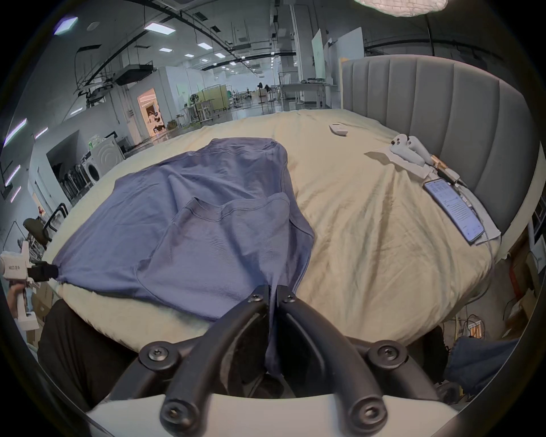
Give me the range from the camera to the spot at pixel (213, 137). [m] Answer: approximately 0.606 m
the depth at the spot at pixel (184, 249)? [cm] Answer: approximately 18.6 cm
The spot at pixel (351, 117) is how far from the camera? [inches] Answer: approximately 25.0 in
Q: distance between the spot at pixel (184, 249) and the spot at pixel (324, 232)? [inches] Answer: approximately 7.0 in
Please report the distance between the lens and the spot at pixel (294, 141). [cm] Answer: approximately 42.9 cm
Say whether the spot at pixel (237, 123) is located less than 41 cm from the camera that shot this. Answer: no
